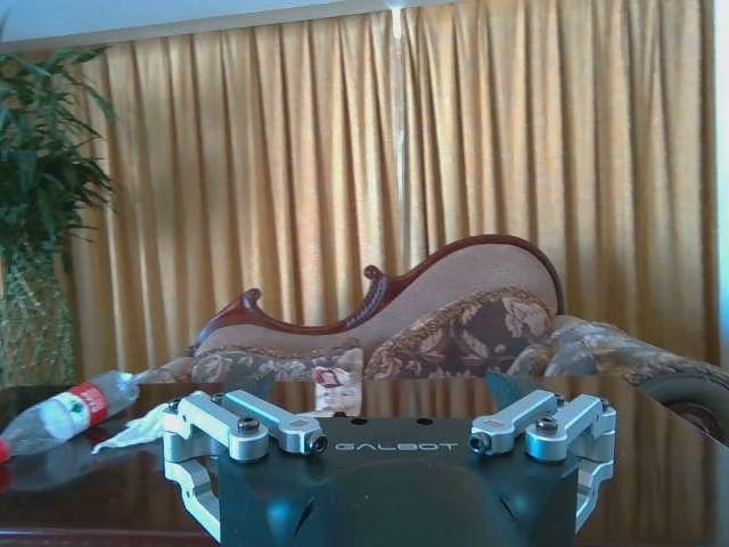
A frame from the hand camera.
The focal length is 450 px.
is the camera less than 1 m away from the bottle at <66, 414>
Return a boolean. -> True
Guess how far the spot at pixel <640, 66> is from the lens. -> 2.34 m
What's the depth of the spot at pixel <388, 231> in this frame? -> 2.49 m
Work out how far the spot at pixel <172, 79> is from the camera's viewpoint. -> 2.57 m
